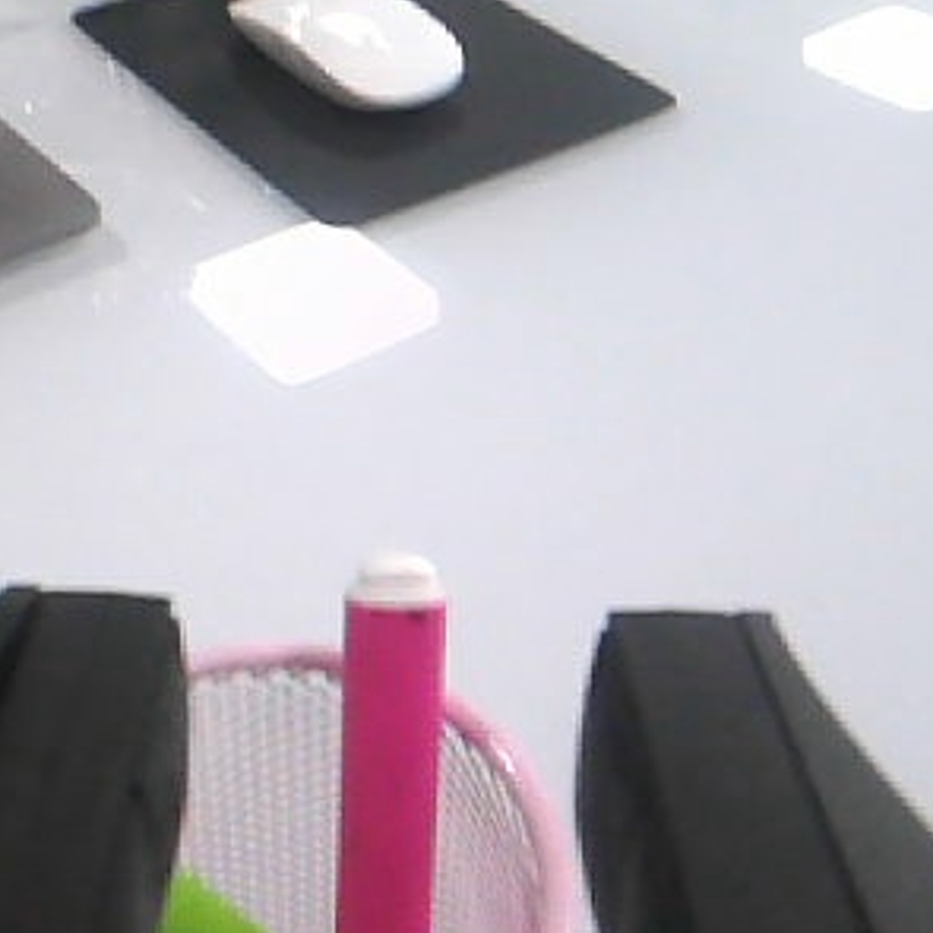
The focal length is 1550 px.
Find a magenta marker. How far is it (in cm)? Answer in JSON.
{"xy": [390, 684], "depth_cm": 23.0}
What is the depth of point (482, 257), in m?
0.516
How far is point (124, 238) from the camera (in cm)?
52.0
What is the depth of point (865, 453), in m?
0.442
